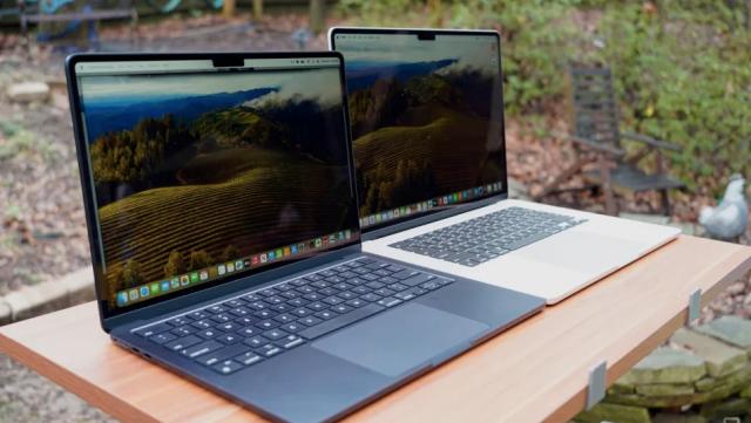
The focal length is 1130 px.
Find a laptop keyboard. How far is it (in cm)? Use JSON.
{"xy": [289, 314], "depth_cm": 94.6}
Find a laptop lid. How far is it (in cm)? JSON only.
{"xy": [208, 168], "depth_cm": 98.7}
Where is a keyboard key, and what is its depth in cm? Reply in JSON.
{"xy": [339, 321], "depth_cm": 93.5}
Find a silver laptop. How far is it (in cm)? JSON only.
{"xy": [462, 169], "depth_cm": 128.5}
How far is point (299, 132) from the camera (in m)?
1.066
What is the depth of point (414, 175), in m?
1.216
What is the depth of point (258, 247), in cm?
101.8
